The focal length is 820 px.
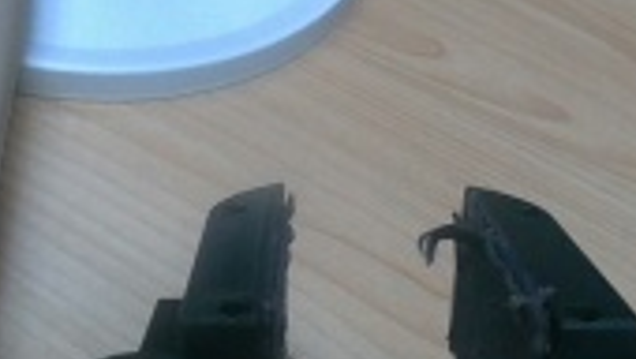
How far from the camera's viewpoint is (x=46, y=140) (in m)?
0.24

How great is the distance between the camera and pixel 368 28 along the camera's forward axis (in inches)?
11.86

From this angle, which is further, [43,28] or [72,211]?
[43,28]

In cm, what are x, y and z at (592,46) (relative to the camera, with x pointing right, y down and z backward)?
(10.6, -5.1, -32.1)

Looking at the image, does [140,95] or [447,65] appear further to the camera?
[447,65]

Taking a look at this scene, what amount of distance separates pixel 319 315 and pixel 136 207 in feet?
0.20

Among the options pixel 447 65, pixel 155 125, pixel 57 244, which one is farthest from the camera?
pixel 447 65

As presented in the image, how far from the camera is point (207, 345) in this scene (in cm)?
7.3

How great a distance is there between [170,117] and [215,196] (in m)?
0.03

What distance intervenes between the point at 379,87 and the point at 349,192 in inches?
1.92

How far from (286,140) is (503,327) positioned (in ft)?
0.59

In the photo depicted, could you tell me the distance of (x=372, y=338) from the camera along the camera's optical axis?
22.2 centimetres

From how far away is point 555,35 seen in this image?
32.0 centimetres

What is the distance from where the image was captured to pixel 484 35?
31.2cm

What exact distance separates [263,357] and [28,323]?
150mm

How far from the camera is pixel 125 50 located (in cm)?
25.5

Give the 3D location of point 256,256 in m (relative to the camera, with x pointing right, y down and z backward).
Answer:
(-0.006, 0.008, -0.084)

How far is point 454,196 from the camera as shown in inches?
10.25

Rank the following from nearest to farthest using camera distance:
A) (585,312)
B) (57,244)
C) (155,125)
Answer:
(585,312) → (57,244) → (155,125)

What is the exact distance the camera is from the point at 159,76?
25.2cm

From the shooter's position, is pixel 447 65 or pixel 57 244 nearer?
pixel 57 244

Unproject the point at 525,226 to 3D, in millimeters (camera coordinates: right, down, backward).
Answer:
(23, 5, -91)

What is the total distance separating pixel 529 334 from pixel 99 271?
16.2cm
